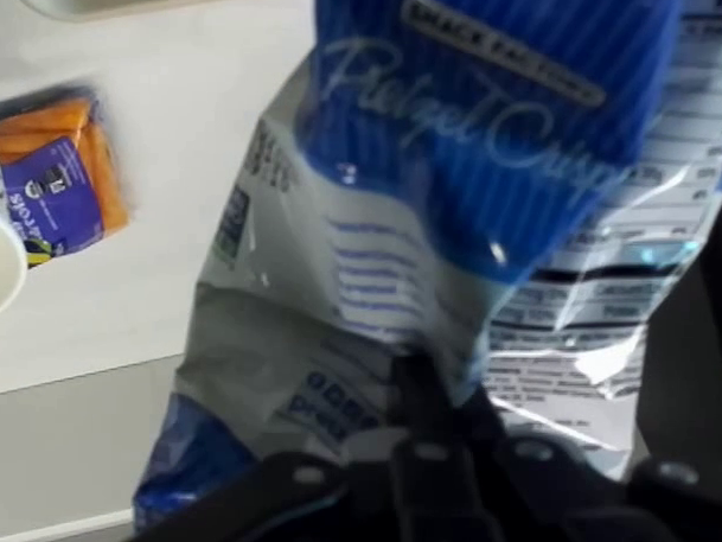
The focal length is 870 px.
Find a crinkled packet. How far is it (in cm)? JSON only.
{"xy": [477, 199], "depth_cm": 12.9}
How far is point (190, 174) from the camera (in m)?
0.446
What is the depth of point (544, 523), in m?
0.107
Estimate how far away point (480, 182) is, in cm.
12.8
